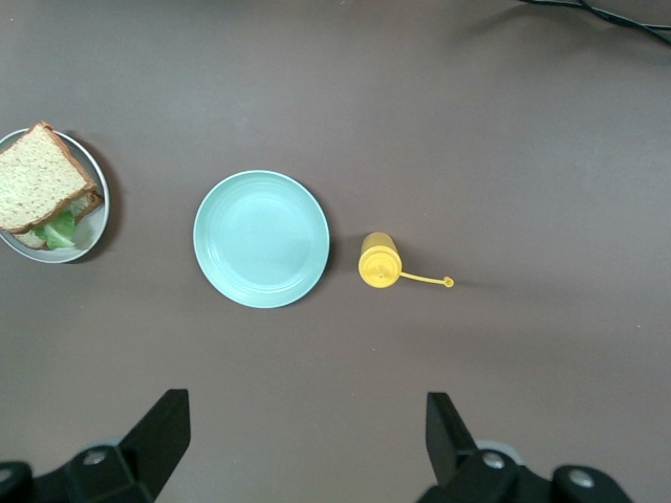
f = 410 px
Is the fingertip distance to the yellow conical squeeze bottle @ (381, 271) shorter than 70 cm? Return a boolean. true
